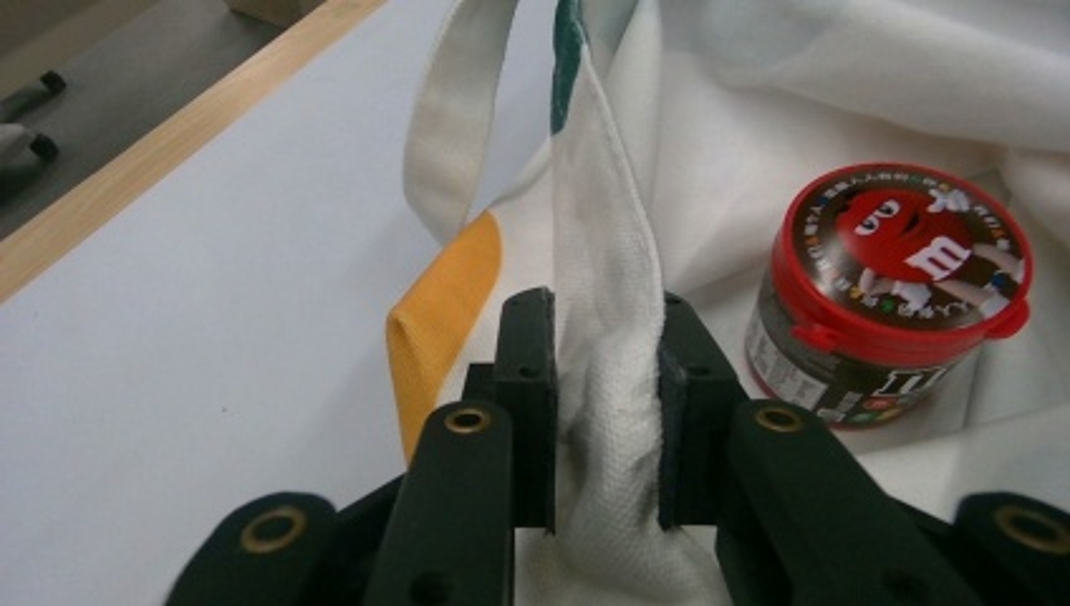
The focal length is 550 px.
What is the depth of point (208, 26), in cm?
167.1
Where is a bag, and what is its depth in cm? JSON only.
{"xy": [725, 97], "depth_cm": 21.8}
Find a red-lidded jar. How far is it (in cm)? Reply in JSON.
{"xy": [902, 273], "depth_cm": 14.8}
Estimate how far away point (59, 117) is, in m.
1.53
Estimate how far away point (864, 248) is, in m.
0.15
